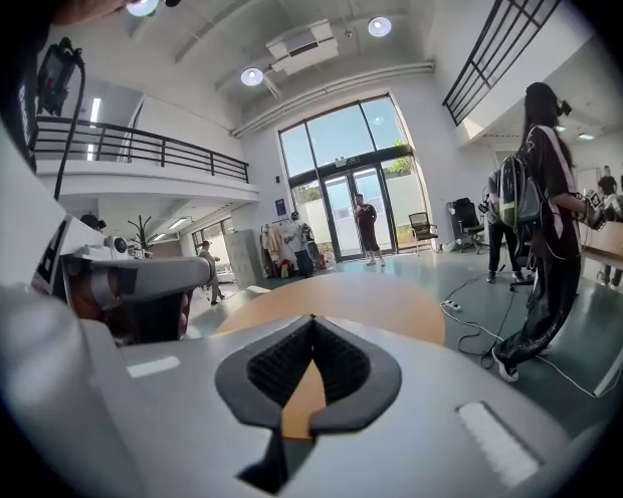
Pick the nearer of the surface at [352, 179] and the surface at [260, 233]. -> surface at [352, 179]
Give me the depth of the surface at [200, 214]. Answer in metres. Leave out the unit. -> 4.73
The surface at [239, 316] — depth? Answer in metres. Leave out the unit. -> 0.72
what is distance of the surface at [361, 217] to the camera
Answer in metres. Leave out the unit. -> 3.30
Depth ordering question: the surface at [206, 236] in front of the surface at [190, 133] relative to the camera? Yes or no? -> No
